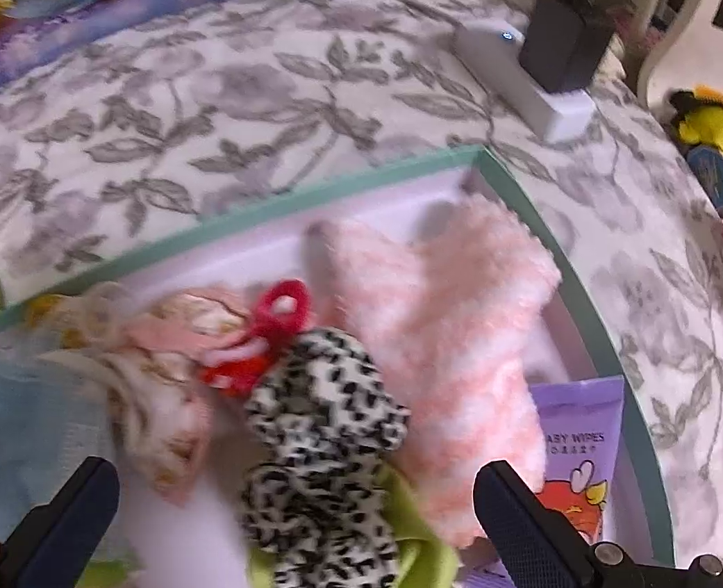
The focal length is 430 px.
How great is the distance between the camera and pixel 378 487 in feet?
0.437

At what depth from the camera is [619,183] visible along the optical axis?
0.828ft

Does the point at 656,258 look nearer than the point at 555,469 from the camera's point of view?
No

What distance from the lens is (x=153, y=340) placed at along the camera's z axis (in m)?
0.139

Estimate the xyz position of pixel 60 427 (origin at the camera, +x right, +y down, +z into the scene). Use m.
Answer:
(-0.109, 0.048, 0.123)

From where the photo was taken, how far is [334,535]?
12.2 centimetres

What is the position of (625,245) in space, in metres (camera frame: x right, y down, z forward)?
(0.166, -0.034, 0.230)

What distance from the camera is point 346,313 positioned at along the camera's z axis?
0.168m

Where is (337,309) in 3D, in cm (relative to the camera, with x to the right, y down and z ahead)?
(-1.0, 0.6, 17.4)

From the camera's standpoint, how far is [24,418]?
0.368 feet

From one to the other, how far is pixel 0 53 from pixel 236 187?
35.0cm

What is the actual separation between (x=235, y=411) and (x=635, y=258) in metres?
0.244

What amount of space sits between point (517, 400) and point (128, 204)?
0.747 feet

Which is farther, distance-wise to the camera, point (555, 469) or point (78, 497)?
point (555, 469)

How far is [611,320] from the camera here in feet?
0.678

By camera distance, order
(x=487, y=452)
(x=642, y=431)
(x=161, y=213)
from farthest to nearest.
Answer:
(x=161, y=213) > (x=642, y=431) > (x=487, y=452)

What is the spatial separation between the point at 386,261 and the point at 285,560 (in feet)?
0.404

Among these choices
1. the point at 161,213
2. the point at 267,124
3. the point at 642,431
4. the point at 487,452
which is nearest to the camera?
the point at 487,452

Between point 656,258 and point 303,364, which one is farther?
point 656,258

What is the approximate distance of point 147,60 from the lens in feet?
0.940

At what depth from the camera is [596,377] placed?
17.6cm

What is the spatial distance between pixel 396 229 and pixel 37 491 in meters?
0.201

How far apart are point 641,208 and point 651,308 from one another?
76 millimetres
